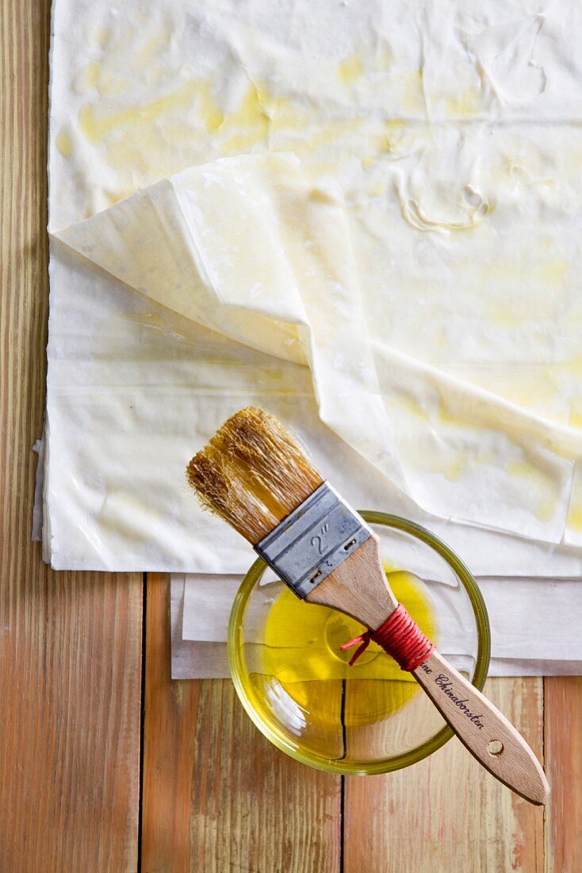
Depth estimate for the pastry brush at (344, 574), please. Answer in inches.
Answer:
23.4
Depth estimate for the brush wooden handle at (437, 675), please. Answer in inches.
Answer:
23.7
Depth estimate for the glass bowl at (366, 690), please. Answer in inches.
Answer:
26.5
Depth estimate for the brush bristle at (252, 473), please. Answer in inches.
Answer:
23.8
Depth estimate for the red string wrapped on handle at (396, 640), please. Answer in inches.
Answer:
23.5
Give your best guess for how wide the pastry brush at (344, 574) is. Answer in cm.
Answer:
4.7
